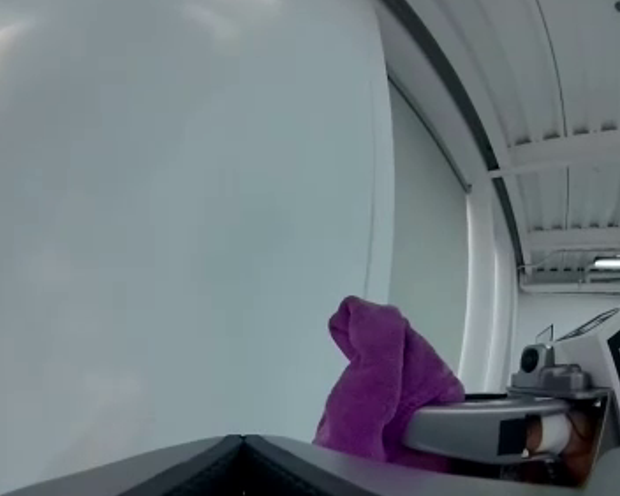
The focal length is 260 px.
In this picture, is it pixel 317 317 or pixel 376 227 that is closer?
pixel 317 317

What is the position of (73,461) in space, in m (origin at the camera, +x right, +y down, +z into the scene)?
(-0.245, 0.222, 0.149)

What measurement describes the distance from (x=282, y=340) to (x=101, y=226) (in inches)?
11.65

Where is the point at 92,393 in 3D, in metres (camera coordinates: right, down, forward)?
(-0.224, 0.146, 0.188)

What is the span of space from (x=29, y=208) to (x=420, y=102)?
1.95m

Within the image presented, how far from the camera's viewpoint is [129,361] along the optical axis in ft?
0.74

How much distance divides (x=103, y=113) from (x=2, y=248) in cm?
19.7

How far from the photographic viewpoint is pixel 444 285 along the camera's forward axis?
1.56 meters

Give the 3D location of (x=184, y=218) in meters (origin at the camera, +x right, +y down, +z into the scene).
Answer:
(-0.152, -0.041, 0.307)

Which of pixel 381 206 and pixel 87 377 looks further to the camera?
pixel 381 206

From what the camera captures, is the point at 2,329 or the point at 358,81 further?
the point at 358,81

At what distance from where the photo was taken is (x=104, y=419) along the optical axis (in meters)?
0.19

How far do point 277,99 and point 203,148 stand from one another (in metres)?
0.20

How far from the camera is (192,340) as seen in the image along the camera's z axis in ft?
0.94

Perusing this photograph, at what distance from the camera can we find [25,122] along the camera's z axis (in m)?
0.19

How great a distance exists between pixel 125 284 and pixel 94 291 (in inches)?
1.41

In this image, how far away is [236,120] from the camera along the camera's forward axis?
396mm

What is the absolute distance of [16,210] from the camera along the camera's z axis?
171 mm

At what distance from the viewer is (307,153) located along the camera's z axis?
0.50m

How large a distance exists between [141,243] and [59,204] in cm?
10.2

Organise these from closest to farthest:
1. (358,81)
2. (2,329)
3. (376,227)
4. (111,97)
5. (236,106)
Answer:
(2,329) < (111,97) < (236,106) < (376,227) < (358,81)

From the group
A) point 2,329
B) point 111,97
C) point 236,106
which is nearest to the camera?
point 2,329

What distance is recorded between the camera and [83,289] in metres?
0.21
